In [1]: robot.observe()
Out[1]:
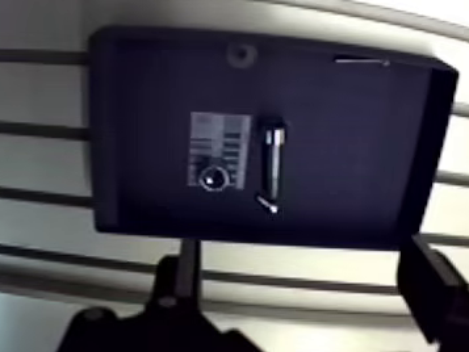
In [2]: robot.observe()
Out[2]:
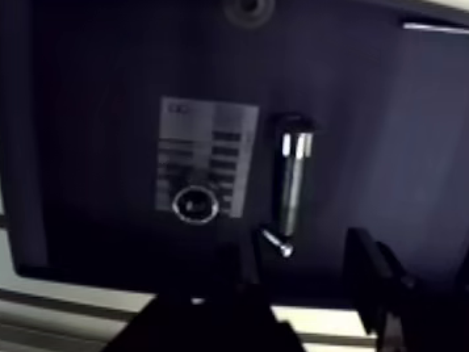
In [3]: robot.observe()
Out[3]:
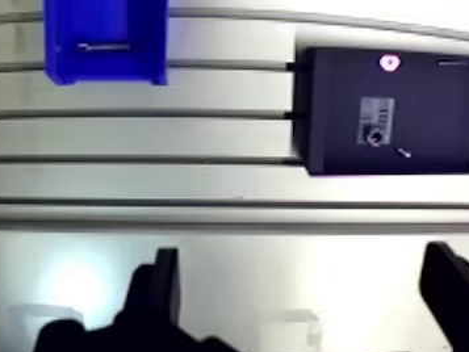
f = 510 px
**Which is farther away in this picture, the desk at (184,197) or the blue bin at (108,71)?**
the desk

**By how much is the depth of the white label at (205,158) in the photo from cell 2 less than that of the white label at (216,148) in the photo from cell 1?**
11.7 cm

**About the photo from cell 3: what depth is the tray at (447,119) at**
50.9 cm

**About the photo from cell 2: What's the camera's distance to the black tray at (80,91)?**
18.1 cm

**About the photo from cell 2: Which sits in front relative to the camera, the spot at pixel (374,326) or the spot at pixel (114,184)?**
the spot at pixel (374,326)

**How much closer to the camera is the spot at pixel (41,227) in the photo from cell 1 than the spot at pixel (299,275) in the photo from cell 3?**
23.0 cm

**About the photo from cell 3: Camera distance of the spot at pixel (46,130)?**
49.0 cm

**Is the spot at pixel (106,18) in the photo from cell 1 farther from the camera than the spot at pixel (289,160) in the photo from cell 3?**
no

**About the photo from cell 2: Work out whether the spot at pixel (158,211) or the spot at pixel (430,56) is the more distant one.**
the spot at pixel (158,211)

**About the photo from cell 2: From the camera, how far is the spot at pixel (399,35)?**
17.2 cm

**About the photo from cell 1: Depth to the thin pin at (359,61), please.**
28.7 cm

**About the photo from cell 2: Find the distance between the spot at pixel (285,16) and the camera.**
16.9 cm

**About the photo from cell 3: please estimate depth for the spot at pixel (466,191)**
55.6 cm

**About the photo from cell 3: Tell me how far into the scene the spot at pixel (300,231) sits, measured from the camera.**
55.2 cm

